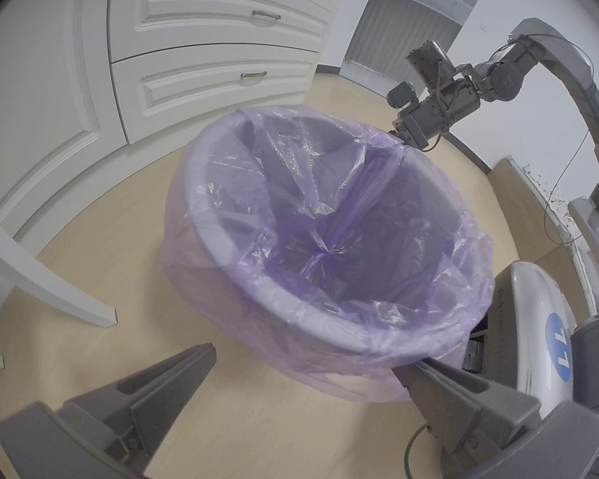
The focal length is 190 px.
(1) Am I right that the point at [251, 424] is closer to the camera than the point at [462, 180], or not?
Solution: yes
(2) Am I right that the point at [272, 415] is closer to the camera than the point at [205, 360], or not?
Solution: no
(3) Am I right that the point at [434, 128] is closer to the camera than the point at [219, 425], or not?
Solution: no
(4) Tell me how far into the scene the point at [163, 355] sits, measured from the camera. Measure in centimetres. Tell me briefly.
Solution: Approximately 21.1 cm.
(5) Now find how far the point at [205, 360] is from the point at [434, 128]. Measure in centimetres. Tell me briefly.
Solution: Roughly 37.1 cm in a straight line.
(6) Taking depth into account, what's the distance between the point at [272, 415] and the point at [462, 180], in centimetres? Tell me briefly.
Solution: I get 151.7 cm.
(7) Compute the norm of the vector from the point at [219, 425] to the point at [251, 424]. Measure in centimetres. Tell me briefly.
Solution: I get 4.5 cm.
